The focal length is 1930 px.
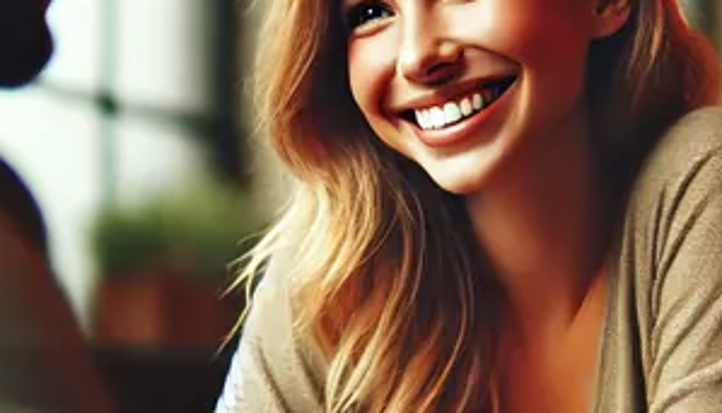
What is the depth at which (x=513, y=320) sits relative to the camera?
3.36 feet

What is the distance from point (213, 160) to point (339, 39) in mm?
2603

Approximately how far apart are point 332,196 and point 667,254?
7.1 inches

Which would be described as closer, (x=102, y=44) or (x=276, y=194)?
(x=276, y=194)

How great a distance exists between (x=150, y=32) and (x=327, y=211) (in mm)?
2438

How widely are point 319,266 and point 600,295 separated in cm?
15

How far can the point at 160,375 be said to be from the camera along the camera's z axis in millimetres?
1627

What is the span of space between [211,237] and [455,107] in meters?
2.23

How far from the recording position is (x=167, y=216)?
3119mm

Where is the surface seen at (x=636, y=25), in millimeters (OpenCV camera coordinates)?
(147, -96, 1033)

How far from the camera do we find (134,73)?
337 centimetres

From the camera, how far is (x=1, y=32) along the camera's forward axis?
1.93ft

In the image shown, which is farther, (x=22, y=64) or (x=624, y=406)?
(x=624, y=406)

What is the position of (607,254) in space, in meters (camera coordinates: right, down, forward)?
(0.13, 0.03, 1.01)

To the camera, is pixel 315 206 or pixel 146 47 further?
pixel 146 47

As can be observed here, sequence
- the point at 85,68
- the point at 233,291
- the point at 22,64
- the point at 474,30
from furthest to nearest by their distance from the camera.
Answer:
the point at 85,68
the point at 233,291
the point at 474,30
the point at 22,64

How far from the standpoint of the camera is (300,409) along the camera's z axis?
40.7 inches

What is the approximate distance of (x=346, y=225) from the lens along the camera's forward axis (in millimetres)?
1024

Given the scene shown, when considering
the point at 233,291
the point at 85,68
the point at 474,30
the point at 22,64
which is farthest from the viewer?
the point at 85,68

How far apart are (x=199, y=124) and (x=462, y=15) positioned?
259 centimetres

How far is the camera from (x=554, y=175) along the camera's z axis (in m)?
1.01

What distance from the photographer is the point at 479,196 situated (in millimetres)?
1025

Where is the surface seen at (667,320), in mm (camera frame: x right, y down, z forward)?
(154, 57, 969)
